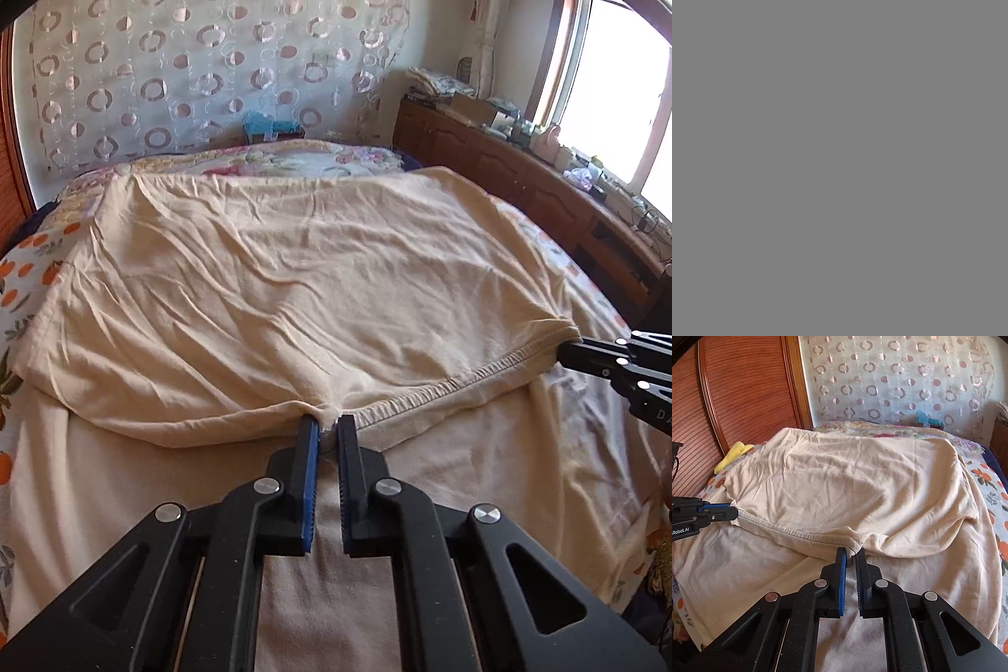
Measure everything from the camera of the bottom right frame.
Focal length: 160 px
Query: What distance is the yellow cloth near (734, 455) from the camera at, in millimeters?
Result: It's roughly 693 millimeters from the lens.
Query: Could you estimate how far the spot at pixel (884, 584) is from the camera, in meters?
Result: Roughly 0.074 meters.
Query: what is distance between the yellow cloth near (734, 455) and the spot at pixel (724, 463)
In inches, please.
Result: Close to 2.7 inches.
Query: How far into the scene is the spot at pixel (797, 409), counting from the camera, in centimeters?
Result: About 119.0 centimeters from the camera.
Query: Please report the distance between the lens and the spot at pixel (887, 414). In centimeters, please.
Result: Close to 175.8 centimeters.
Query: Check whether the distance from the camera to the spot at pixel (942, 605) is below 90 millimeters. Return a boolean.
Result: True
